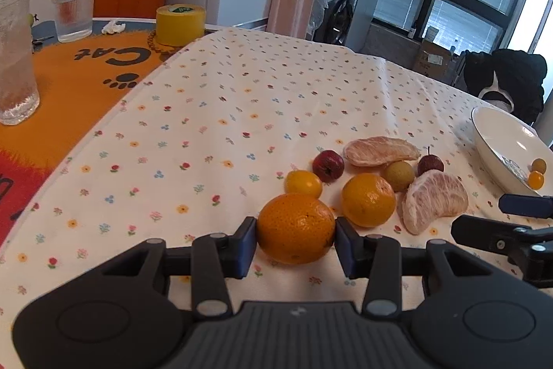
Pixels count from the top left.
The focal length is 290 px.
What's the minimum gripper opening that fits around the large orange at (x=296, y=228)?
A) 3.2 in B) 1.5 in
B) 1.5 in
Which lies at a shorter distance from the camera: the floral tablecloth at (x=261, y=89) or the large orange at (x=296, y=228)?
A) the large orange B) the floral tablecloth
A) the large orange
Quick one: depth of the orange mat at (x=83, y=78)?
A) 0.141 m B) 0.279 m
B) 0.279 m
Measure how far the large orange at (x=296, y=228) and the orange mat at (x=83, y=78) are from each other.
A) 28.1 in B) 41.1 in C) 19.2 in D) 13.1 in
D) 13.1 in
